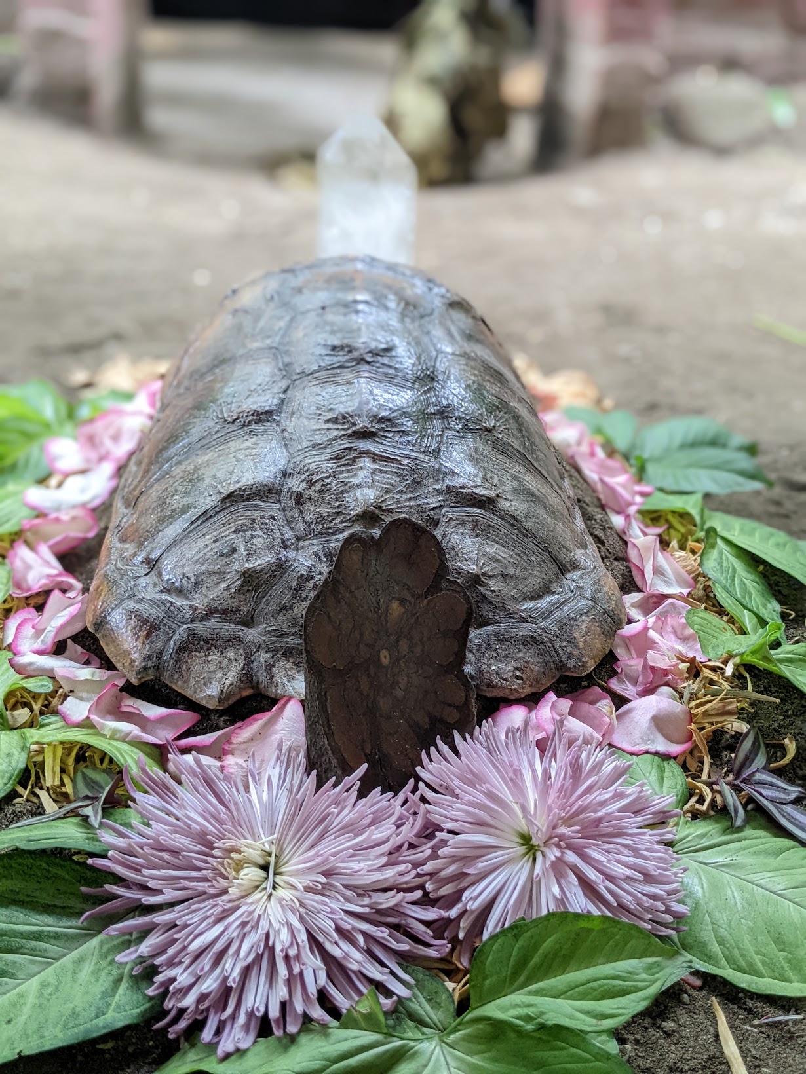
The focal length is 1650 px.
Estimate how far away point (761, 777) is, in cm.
67.6
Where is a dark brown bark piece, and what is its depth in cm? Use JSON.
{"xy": [386, 656], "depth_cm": 61.3}
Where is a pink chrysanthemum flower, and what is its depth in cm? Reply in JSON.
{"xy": [268, 896], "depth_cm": 57.9}
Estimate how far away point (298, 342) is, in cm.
76.8
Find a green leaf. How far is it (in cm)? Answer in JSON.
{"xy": [571, 971], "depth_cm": 56.6}
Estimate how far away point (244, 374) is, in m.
0.759
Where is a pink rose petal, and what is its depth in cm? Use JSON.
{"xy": [567, 709], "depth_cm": 68.0}
